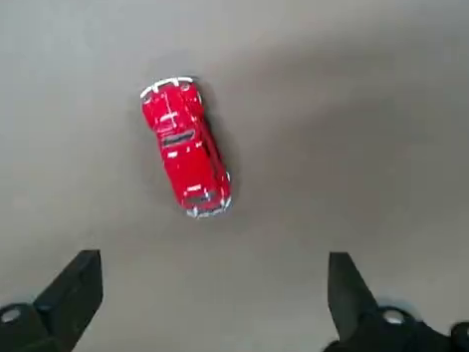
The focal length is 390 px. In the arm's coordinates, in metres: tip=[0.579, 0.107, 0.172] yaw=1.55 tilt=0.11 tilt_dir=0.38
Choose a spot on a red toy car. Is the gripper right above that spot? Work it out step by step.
Red toy car: pixel (170, 102)
Spot straight below the gripper: (221, 146)
Offset right in the image ~ -0.038 m
Offset up in the image ~ 0.040 m
Image right, in the arm's axes = (cos(yaw), sin(yaw)) = (cos(1.55), sin(1.55)) = (0.021, 1.000)
Image up, in the arm's axes = (-sin(yaw), cos(yaw)) = (-1.000, 0.021)
Move = offset right * image right + offset up * image up = -0.038 * (0.021, 1.000) + 0.040 * (-1.000, 0.021) = (-0.041, -0.037) m
Target = tip + move = (0.579, 0.107) + (-0.041, -0.037) = (0.538, 0.070) m
Distance to move = sqrt((-0.041)**2 + (-0.037)**2) = 0.055 m
Lined up (within 0.02 m)? 0.055 >= 0.02, so no
